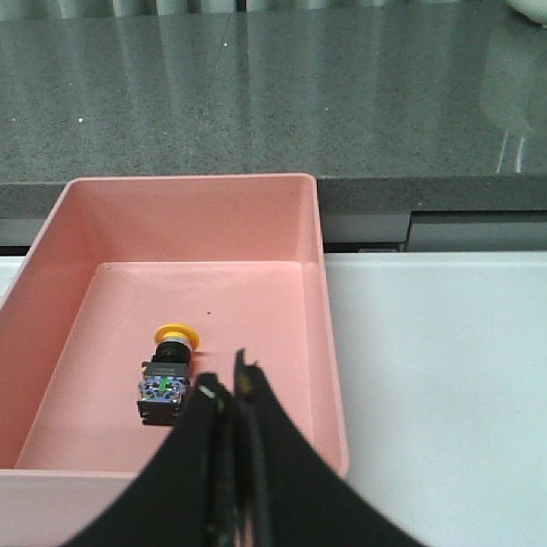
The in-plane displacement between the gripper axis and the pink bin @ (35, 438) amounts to 15 cm to the left and 21 cm down.
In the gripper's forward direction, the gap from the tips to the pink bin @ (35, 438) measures 26 cm.
